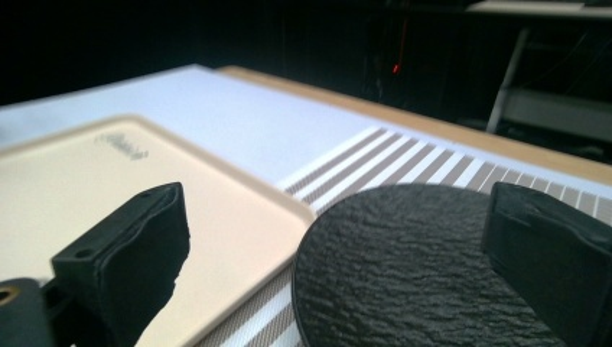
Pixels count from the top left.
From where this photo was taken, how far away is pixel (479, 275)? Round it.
21 cm.
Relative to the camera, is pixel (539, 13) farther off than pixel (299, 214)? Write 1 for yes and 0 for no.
1
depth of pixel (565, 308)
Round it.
6 cm.
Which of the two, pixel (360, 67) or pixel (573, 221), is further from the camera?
Pixel (360, 67).
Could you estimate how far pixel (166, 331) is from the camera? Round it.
19 cm.
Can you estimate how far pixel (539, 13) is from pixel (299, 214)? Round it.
102 cm.
